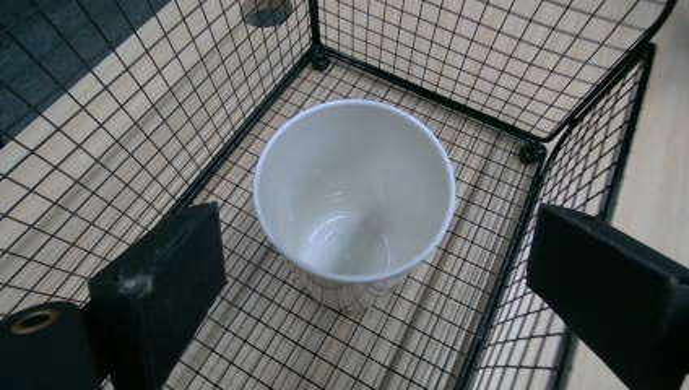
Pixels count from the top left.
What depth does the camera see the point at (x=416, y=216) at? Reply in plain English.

The camera sees the point at (x=416, y=216) at a depth of 7 in.

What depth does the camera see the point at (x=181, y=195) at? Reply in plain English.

The camera sees the point at (x=181, y=195) at a depth of 9 in.

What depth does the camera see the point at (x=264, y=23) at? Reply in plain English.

The camera sees the point at (x=264, y=23) at a depth of 12 in.

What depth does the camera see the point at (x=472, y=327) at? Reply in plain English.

The camera sees the point at (x=472, y=327) at a depth of 8 in.

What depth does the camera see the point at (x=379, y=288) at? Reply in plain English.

The camera sees the point at (x=379, y=288) at a depth of 5 in.

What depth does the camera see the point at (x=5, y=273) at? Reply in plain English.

The camera sees the point at (x=5, y=273) at a depth of 9 in.

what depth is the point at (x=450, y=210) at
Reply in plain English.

Measured from the camera, the point at (x=450, y=210) is 5 in away.

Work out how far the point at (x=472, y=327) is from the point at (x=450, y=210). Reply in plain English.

As the crow flies, the point at (x=472, y=327) to the point at (x=450, y=210) is 5 in.

